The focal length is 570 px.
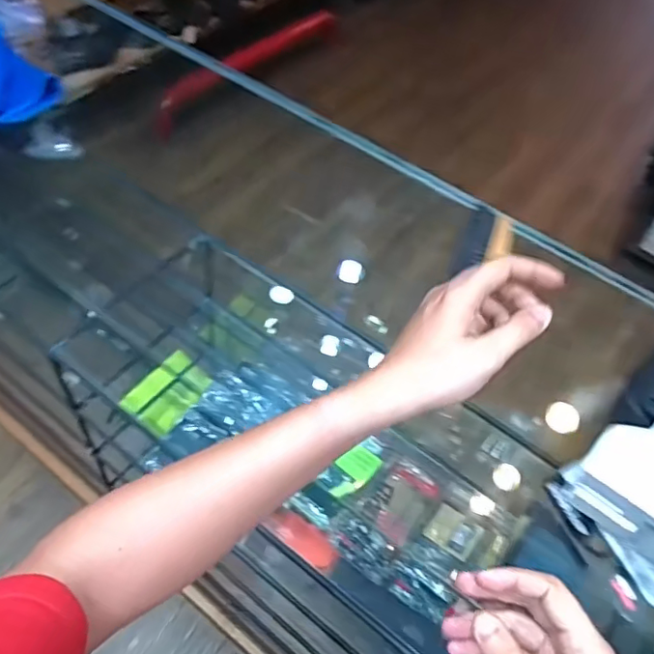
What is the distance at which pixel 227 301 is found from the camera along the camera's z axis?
51.86 inches

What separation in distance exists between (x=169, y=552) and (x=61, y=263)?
173.6 cm

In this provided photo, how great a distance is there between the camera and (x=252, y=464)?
1.208 ft

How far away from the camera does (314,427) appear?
0.38 metres

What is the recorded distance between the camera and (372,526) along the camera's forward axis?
93.8 centimetres

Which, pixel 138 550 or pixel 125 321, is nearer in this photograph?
pixel 138 550

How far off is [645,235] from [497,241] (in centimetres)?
214.5

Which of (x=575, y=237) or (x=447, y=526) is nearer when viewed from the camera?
(x=447, y=526)

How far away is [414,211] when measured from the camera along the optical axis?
8.747 ft

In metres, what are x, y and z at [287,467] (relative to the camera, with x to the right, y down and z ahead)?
(-0.027, 0.093, 0.373)

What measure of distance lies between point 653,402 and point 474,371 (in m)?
0.15

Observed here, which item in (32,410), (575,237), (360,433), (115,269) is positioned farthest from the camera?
(575,237)

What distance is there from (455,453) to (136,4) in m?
2.12

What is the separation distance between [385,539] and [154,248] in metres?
1.55

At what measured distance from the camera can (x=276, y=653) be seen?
130.7cm

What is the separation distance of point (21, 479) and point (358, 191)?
1.80m

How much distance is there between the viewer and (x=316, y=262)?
7.357ft

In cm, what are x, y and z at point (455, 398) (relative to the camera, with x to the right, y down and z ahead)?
(8.3, 4.8, 38.4)

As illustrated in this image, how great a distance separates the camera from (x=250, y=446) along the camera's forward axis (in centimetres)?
37.5

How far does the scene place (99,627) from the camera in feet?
1.12

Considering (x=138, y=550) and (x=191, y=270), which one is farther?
(x=191, y=270)

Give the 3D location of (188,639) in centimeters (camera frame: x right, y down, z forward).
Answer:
(-34.4, 77.4, 136.1)

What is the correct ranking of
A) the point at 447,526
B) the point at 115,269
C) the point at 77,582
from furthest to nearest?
the point at 115,269 → the point at 447,526 → the point at 77,582
